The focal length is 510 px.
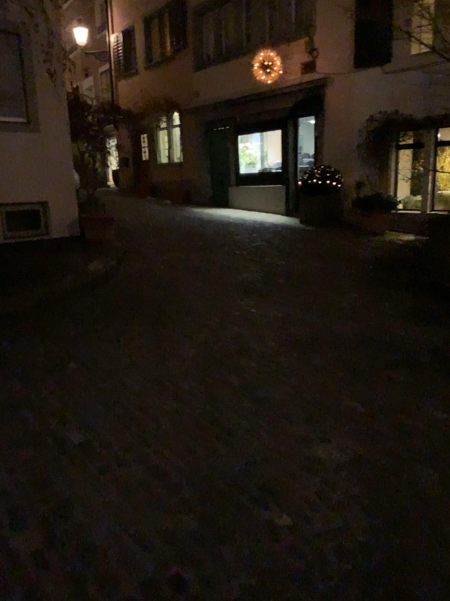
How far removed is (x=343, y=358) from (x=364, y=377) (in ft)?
1.12

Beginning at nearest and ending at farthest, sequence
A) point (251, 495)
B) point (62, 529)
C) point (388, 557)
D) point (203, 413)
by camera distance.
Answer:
point (388, 557)
point (62, 529)
point (251, 495)
point (203, 413)

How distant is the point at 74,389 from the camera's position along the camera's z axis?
3.14m

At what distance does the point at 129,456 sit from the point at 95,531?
0.51m

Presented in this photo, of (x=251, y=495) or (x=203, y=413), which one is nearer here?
(x=251, y=495)

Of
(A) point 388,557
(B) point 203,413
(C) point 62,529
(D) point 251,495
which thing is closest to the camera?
(A) point 388,557

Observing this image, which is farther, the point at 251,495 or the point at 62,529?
the point at 251,495

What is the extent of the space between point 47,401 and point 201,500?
132 centimetres

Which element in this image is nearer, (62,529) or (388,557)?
(388,557)

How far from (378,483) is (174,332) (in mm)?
2316

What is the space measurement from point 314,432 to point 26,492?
4.55 feet

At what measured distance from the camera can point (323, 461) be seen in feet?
7.78

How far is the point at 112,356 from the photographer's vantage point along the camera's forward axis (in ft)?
12.1

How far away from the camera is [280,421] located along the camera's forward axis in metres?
2.75

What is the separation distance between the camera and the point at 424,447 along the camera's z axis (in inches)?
98.6

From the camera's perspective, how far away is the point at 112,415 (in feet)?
9.22

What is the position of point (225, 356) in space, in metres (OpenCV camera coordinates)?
(0.00, 0.40, 3.67)

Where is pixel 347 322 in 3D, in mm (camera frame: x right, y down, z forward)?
(1066, 191, 4433)

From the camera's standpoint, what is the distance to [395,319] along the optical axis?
14.8ft

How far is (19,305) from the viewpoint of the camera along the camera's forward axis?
4.88 m

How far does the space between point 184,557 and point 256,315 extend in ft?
9.75

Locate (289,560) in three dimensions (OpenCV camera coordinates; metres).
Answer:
(0.23, 0.90, 1.78)

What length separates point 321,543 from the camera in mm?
1856
